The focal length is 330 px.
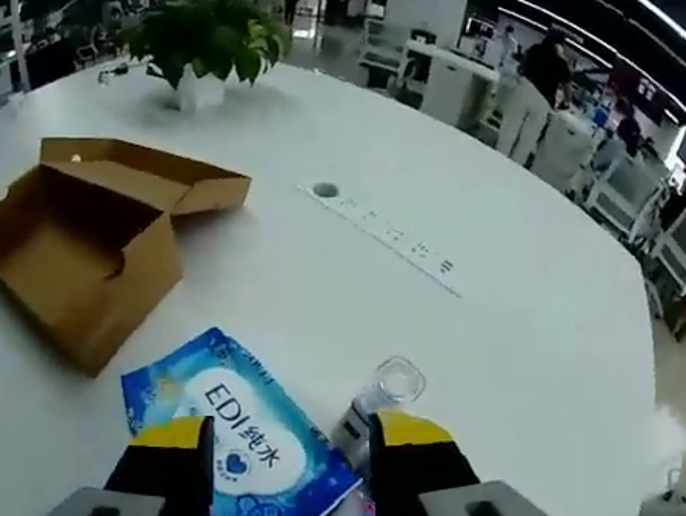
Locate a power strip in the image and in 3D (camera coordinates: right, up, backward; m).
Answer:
(389,234), at (0.065, 0.032, -0.443)

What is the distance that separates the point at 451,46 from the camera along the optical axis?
159.84 inches

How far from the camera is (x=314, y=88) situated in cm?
87.7

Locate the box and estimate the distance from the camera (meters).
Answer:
(82, 242), 0.322 meters

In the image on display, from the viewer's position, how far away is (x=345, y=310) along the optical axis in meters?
0.341

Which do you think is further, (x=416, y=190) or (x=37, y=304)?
(x=416, y=190)

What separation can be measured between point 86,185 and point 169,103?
0.526 meters

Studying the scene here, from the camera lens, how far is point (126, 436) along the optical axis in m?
0.197

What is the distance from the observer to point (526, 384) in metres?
0.313

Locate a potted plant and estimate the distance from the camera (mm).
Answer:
(199, 42), 507 mm

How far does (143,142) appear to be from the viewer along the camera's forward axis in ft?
1.737

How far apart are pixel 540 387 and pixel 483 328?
10.6 cm

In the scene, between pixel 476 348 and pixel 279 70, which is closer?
pixel 476 348

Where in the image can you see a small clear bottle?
(374, 393)

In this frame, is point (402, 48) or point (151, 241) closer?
point (151, 241)

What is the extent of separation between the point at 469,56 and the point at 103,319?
5.449 metres

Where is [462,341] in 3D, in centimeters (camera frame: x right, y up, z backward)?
(13.6, -9.0, -34.0)

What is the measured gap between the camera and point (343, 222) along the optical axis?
0.442 meters

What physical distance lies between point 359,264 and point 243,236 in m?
0.146

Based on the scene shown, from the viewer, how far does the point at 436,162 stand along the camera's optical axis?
64.2 cm

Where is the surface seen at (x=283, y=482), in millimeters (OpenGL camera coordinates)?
(-34, -152, -179)
